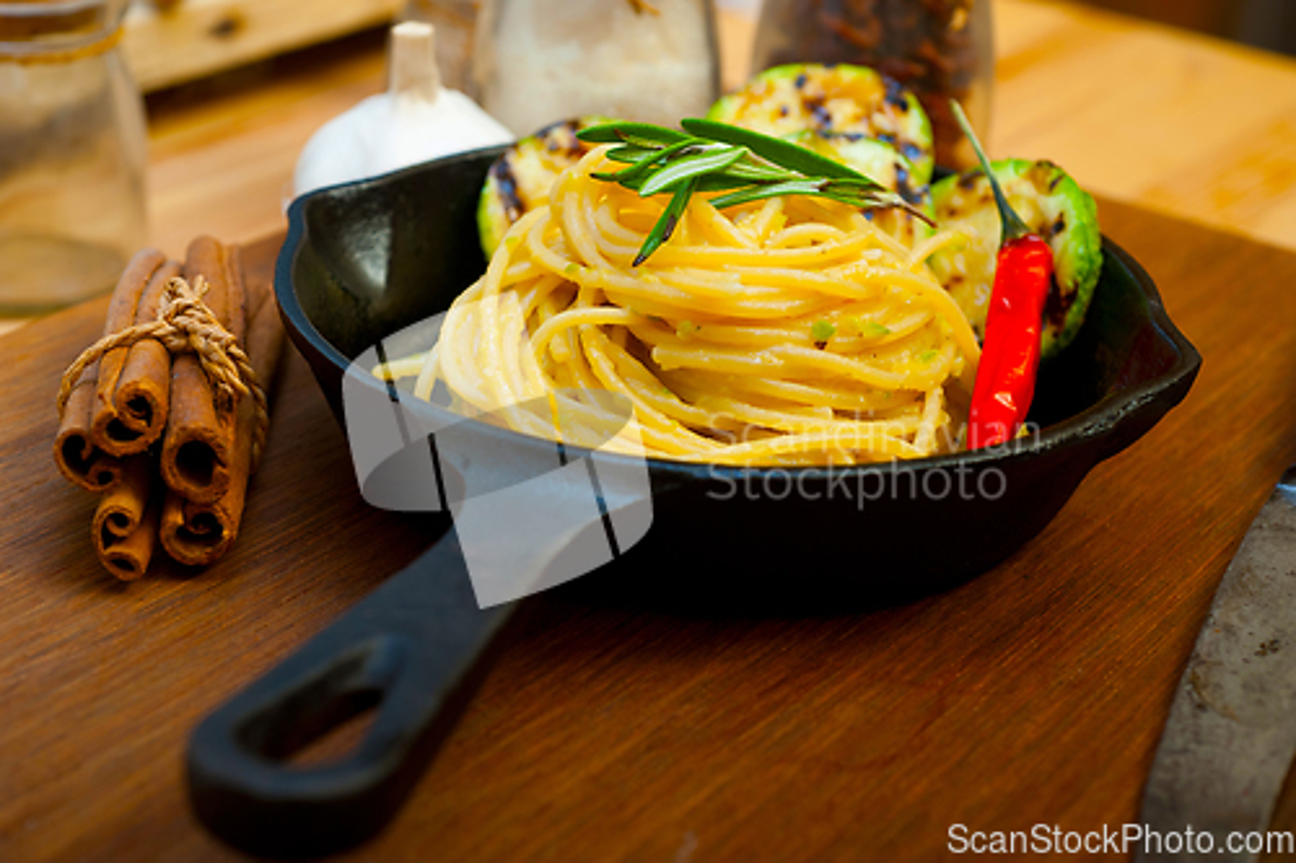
Operator: Judging by the image, how wide do you think the bundle of cinnamon sticks is?
(a) 3.7 cm (b) 0.5 cm (c) 1.0 cm (d) 1.9 cm
Robot: a
Operator: Any idea how wide the red chili pepper is?
Robot: 1.1 cm
Operator: Tell which is farther away: the cast iron skillet or the red chili pepper.
(a) the cast iron skillet (b) the red chili pepper
Robot: b
Operator: How long is the rosemary sprig at its longest point?
(a) 6.9 cm (b) 12.5 cm
Robot: a
Operator: From the camera, how far is the spaghetti pasta?
(a) 70.2 cm (b) 32.9 cm
Robot: b
